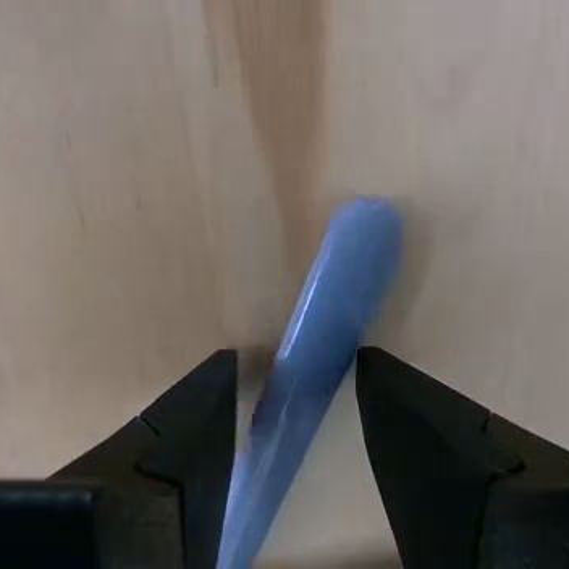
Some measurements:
### Alignment to the light blue spoon near 320,319, two components please: lateral and vertical. (Unit: m) A rough figure will do.
0.00 meters to the right and 0.01 meters up

### Tell me how far into the scene the light blue spoon near 320,319 sits, measured from the camera. (Unit: m) A rough figure will do.
0.11 meters

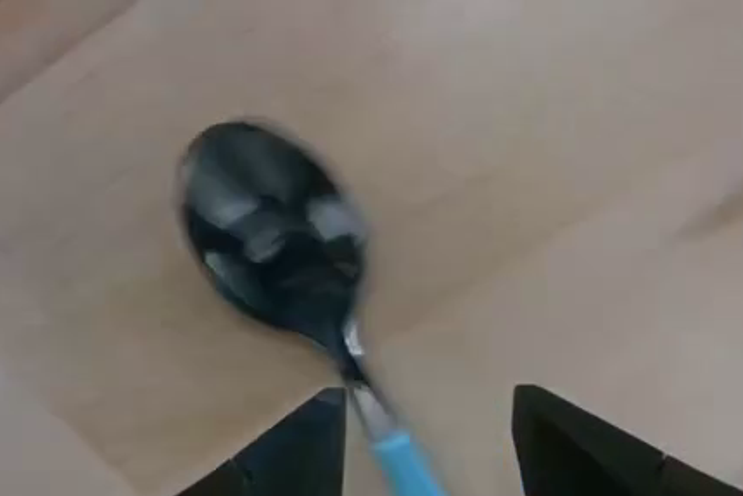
### Tell me how far into the scene the blue-handled spoon near 348,372 sits, measured from the camera. (Unit: m) A rough figure will do.
0.13 meters

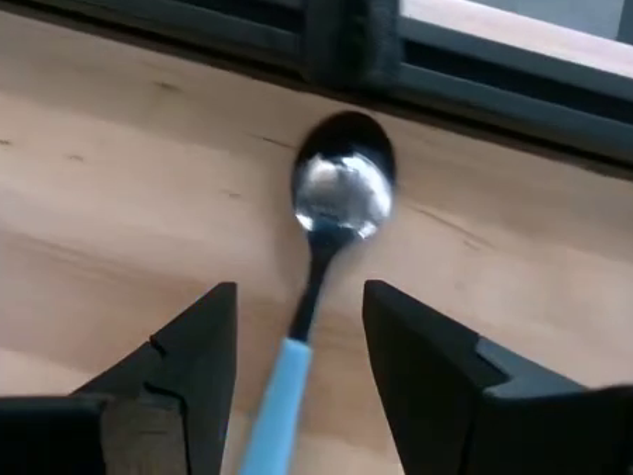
### Tell me how far into the scene the blue-handled spoon near 336,196 sits, measured from the camera. (Unit: m) A rough figure will do.
0.13 meters

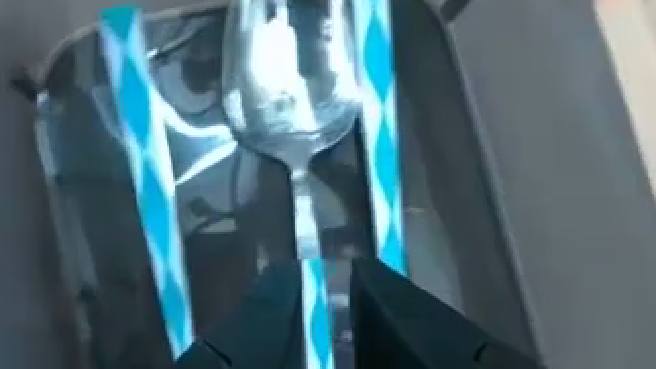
### Tell me how far into the scene the spoon near 299,93 sits, measured from the camera. (Unit: m) A rough figure will do.
0.15 meters

